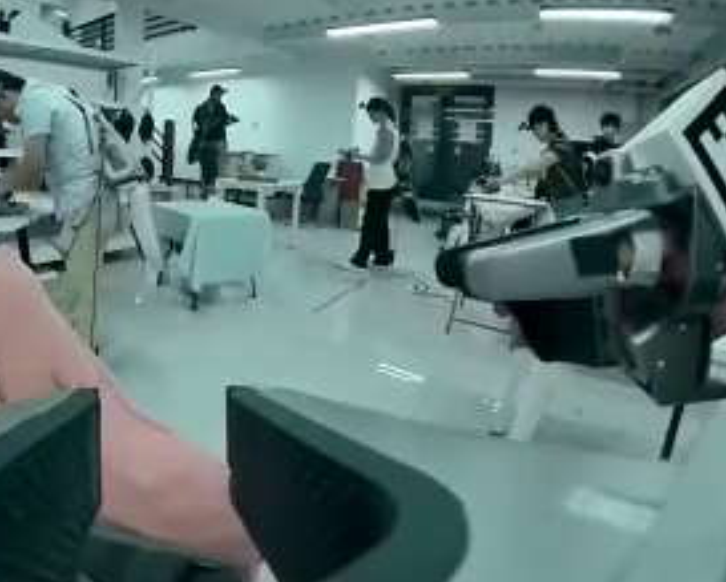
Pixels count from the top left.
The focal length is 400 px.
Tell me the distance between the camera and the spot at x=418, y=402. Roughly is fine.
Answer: It's about 2.1 m away.
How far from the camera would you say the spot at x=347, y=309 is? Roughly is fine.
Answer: About 3.0 m from the camera.
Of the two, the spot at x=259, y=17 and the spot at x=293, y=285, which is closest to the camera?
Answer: That would be the spot at x=293, y=285.
